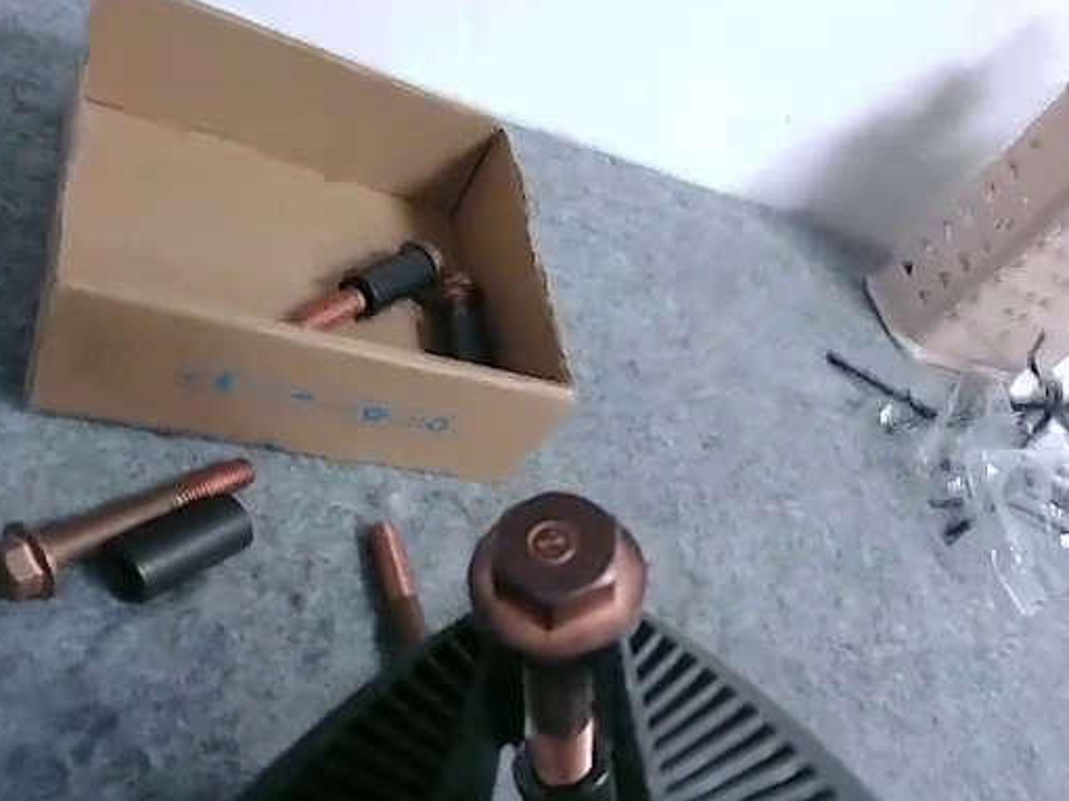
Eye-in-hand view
Q: Measure longest side of the sleeve near (178, 548). Use inches. Answer in JSON.
A: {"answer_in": 1.4}
Q: gripper aperture needed for the sleeve near (178, 548), in inches? Answer in JSON.
A: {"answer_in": 0.7}
Q: What's the depth of the loose bolt near (124, 519) in this frame, in inches? Answer in JSON.
A: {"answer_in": 9.7}
Q: Hey, which is nearer the camera, the sleeve near (178, 548) or the wooden rack near (1063, 220)? Answer in JSON.
A: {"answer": "sleeve"}
